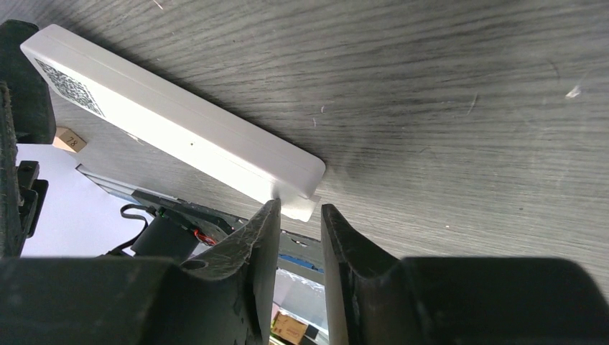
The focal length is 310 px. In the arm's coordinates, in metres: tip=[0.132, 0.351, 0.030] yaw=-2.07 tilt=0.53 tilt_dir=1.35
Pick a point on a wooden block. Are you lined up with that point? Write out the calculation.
Wooden block: pixel (68, 141)
Where the gripper would land: (299, 208)
Gap right in the image ≈ -0.292 m
Gap up in the image ≈ -0.132 m (measured parallel to the ground, though from here the point appears above the landing spot)
Image right, in the arm's axes = (cos(yaw), sin(yaw)) = (cos(-2.07), sin(-2.07)) = (-0.479, -0.878)
Image up, in the arm's axes = (-sin(yaw), cos(yaw)) = (0.878, -0.479)
Move = gap right × image right + gap up × image up = -0.292 × (-0.479, -0.878) + (-0.132) × (0.878, -0.479) = (0.024, 0.320) m
Goal = tip + move = (0.132, 0.351) + (0.024, 0.320) = (0.156, 0.671) m
Distance to move = √(0.024² + 0.320²) = 0.321 m
Lined up (within 0.02 m)? 0.321 ≥ 0.02, so no
